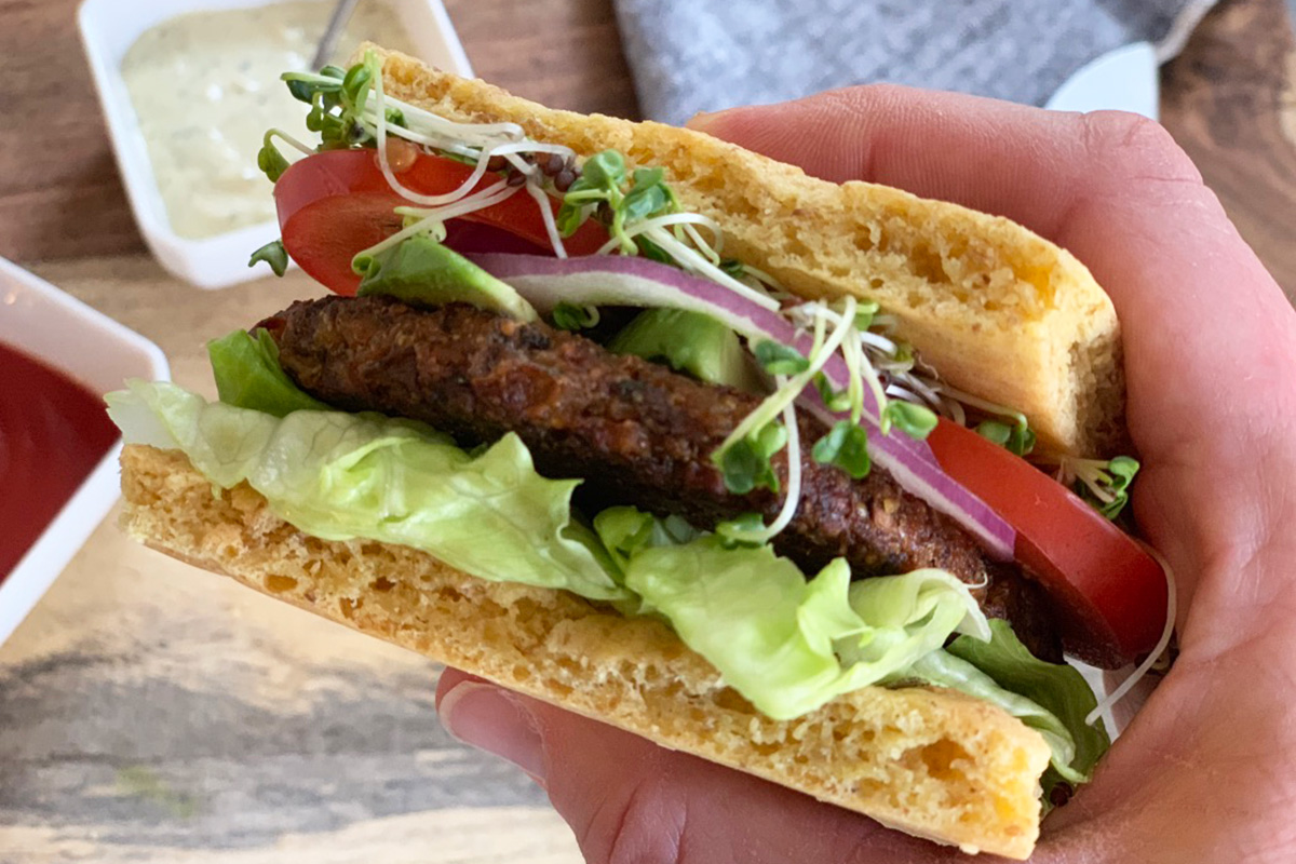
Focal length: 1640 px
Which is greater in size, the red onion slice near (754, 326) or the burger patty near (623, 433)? the burger patty
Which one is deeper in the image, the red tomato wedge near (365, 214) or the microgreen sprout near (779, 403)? the red tomato wedge
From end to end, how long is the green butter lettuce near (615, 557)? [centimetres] 11.6 centimeters
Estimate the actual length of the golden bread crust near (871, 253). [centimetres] 9.6 centimeters
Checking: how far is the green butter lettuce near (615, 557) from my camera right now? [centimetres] 18.4 centimeters
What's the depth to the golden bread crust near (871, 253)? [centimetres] 19.1 centimeters
